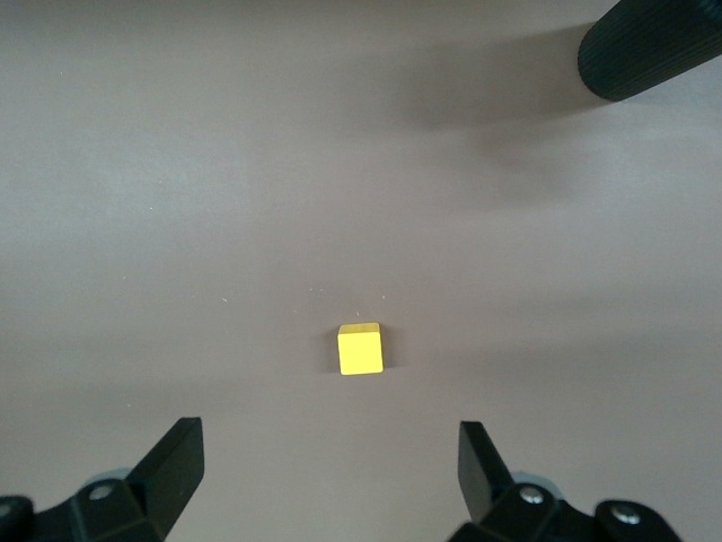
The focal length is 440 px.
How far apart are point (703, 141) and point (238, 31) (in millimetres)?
559

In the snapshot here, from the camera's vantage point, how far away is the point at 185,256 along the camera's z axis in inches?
21.32

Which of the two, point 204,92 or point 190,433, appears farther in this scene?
point 204,92

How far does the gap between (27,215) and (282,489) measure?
1.571 feet

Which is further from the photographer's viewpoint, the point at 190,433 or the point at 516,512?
the point at 190,433

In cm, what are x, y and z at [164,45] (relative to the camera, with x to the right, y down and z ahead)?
(-23.4, -26.6, 50.7)

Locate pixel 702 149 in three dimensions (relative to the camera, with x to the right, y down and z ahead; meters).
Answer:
(0.399, -0.145, 0.510)

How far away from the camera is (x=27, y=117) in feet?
1.713

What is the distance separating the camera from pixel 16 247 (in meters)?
0.544

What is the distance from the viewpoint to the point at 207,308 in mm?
550

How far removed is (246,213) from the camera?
533 millimetres

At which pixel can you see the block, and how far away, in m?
[361,348], 0.504 m

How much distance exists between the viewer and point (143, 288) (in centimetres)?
54.8

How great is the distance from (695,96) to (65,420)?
881 millimetres

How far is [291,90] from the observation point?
511 mm

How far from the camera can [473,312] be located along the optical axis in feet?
1.784

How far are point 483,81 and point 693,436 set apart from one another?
523mm

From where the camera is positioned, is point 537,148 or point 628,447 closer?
point 537,148
